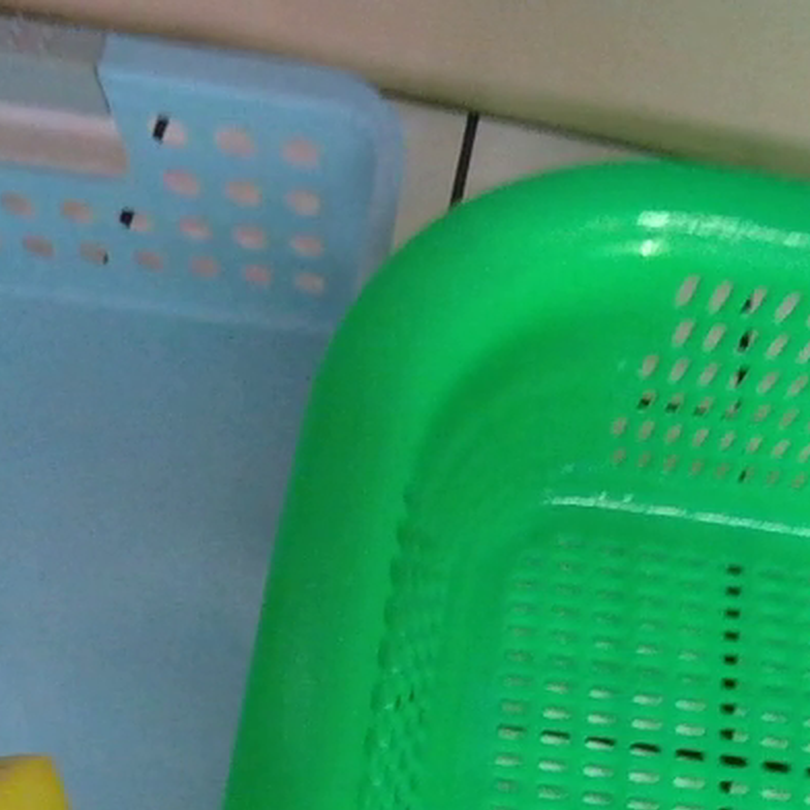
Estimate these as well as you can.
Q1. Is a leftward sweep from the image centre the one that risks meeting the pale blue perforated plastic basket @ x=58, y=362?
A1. yes

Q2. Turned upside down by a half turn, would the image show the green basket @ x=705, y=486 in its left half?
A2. yes

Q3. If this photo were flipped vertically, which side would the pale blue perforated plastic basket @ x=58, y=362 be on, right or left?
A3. left

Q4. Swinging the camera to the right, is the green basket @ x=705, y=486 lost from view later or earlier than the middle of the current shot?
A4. later

